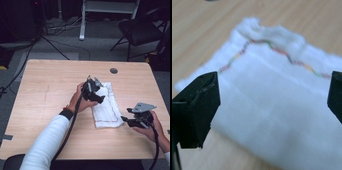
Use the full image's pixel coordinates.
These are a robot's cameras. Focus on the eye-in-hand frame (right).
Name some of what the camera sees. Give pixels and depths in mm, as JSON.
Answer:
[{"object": "multicoloured stitching", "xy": [270, 45], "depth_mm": 201}]

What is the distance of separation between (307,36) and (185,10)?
20.3cm

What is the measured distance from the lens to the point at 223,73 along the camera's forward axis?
7.54 inches

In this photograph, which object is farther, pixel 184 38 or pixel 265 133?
pixel 184 38

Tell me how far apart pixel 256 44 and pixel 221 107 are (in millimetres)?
94

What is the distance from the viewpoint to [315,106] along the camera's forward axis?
0.514 ft

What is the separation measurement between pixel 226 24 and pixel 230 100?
0.123m

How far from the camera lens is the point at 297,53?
18.9 centimetres

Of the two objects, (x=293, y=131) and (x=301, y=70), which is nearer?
(x=293, y=131)

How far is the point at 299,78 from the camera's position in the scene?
17.3 cm

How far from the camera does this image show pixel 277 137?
0.149m

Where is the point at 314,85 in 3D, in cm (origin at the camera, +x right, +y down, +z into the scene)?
(6.4, 0.0, 16.7)

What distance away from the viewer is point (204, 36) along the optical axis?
8.87 inches

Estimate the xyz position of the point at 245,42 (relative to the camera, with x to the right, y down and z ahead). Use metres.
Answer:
(-0.016, -0.057, 0.209)

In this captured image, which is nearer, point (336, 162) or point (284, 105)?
point (336, 162)

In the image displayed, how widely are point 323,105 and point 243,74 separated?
3.77 inches

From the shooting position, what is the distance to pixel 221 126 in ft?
0.530

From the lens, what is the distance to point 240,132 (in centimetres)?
15.6
